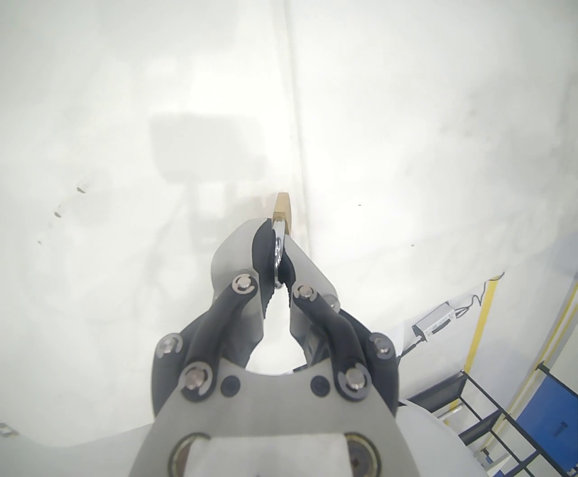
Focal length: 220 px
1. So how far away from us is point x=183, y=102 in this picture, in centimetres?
12.2 cm.
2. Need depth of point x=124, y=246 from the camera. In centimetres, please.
It's roughly 14.5 cm from the lens.
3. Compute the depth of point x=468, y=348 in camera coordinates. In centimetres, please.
Approximately 165.7 cm.
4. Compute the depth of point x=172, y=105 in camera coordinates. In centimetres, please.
I'd estimate 12.1 cm.
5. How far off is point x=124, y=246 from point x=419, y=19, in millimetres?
They're about 256 mm apart.
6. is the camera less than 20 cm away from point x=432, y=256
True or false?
false
